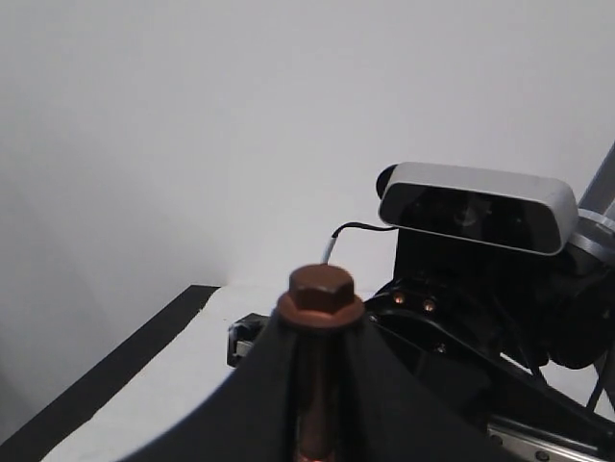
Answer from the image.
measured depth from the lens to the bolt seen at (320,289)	96mm
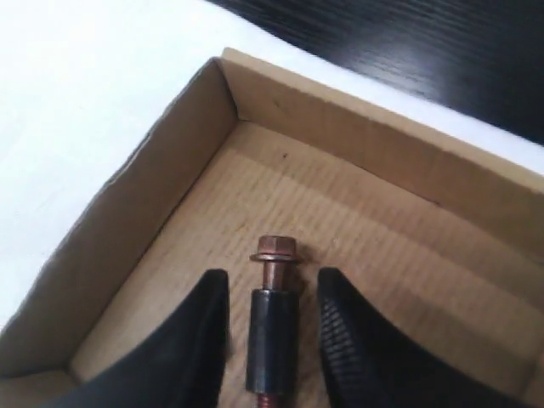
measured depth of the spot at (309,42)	215mm
